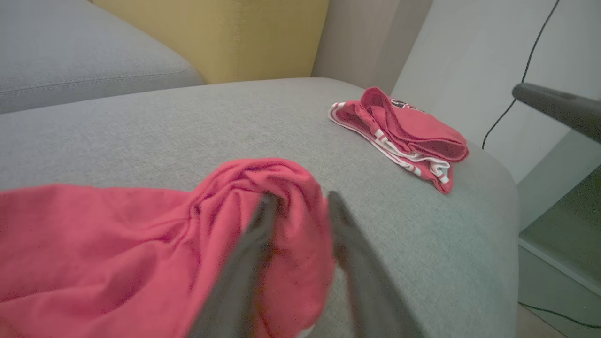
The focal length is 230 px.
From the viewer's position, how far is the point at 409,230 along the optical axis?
207mm

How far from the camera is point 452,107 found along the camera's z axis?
0.758 m

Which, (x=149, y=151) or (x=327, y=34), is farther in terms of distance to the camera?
(x=327, y=34)

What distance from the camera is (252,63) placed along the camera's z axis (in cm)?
53.7

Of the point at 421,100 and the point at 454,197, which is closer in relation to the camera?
the point at 454,197

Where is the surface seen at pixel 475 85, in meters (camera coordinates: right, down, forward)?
(0.547, -0.294, 0.697)

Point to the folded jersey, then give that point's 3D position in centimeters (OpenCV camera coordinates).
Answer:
(413, 127), at (13.5, -6.2, 27.3)

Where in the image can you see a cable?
(523, 76)

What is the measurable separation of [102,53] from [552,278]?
1.293 meters

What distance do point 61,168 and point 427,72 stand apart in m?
0.923

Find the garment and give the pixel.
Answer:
(94,234)

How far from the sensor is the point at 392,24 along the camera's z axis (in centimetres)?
56.9

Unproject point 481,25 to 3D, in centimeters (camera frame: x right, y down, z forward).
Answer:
(52.8, -44.9, 63.6)

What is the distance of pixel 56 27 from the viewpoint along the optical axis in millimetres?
476

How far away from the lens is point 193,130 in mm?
249

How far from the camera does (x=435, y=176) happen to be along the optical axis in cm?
26.6

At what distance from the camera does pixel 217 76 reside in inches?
21.34

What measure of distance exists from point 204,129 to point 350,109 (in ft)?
0.604

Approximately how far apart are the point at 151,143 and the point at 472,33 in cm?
88.3

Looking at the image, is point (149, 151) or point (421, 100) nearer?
point (149, 151)
